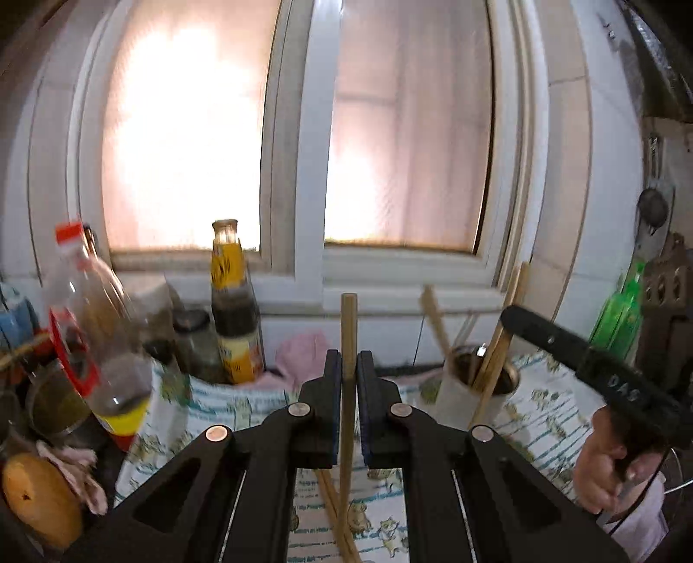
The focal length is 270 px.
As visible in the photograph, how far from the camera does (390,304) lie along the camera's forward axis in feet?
1.31

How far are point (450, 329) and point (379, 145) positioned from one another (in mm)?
322

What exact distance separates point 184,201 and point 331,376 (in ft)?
1.21

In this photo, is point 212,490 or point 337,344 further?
point 337,344

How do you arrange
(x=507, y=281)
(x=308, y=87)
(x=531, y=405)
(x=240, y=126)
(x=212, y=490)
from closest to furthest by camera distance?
(x=212, y=490), (x=308, y=87), (x=240, y=126), (x=531, y=405), (x=507, y=281)

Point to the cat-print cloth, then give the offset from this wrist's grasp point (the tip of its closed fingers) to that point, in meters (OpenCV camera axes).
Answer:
(550,416), offset (0.329, 0.169, 0.162)

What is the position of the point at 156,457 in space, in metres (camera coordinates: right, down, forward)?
(-0.195, 0.174, 0.182)

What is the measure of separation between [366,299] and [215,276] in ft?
0.71

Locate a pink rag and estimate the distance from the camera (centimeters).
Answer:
[303,351], 36.4 centimeters

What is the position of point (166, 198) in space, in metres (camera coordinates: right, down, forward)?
(-0.272, -0.138, 0.324)

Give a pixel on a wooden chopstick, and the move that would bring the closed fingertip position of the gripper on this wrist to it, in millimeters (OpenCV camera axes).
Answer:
(348,329), offset (2, -17, -17)

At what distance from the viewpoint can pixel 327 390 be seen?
3.64 inches

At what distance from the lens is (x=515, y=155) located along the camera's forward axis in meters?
0.37

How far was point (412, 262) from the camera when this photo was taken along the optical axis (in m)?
0.44

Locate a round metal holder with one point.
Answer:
(477, 390)

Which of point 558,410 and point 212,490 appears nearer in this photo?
point 212,490

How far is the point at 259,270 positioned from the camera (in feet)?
1.21

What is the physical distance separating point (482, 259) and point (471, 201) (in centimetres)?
11.2

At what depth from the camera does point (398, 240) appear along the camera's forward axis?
453 mm

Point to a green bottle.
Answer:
(620, 316)

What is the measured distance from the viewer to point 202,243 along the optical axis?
1.201 feet

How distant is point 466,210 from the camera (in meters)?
0.44
